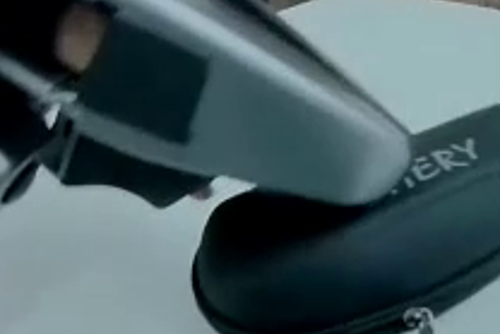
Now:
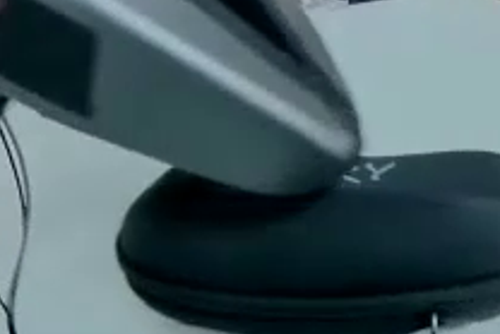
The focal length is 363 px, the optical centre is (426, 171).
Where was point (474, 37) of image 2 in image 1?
[386, 34]
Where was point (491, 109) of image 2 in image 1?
[435, 99]
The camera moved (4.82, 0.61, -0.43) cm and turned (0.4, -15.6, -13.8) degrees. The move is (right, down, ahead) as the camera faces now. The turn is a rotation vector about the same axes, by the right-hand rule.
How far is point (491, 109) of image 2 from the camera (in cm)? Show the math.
Same point in image 1: (435, 99)
Lens distortion: small
Corrected for the turn = (435, 99) rotated by (-0.4, 15.6, 13.8) degrees = (554, 115)
Shift in x = 554 - 491 = 63 px
Pixels from centre = 554 - 426 = 128 px
Depth = (focal length * move right - pixels from centre * move ahead) / shift = (363 * 4.82 - 128 * (-0.43)) / 63 = (1749.66 - (-55.04)) / 63 = 1804.7 / 63 = 28.6 cm
